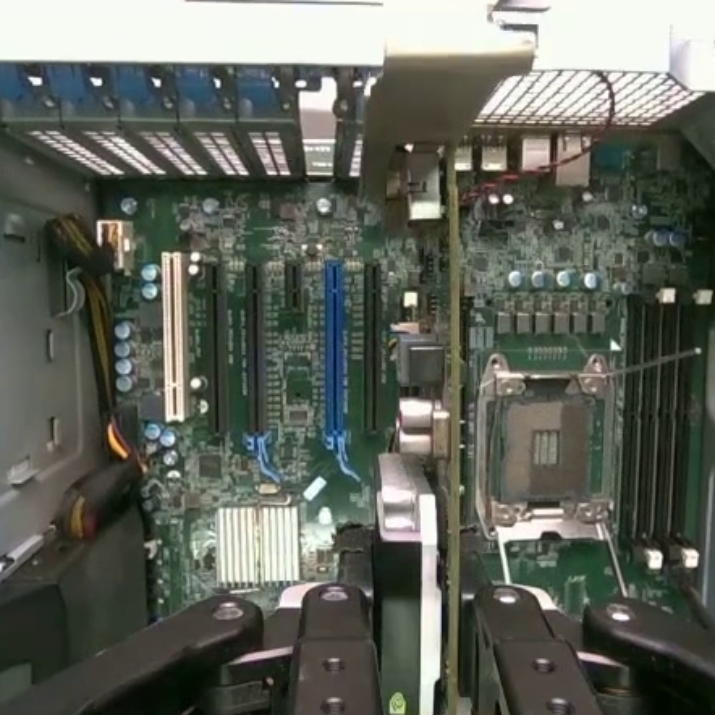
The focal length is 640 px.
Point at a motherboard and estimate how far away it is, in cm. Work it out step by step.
Location: (282, 335)
Opposite edges: (117, 391), (701, 373)
Span in the image = sqrt((701 - 117)^2 + (391 - 373)^2) = 584 px
Physical span ≈ 31.5 cm
Depth = focal length * physical span / span in the image = 640 * 31.5 / 584 = 34.5 cm
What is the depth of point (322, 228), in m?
0.334
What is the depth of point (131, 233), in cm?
32.6
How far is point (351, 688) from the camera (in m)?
0.078
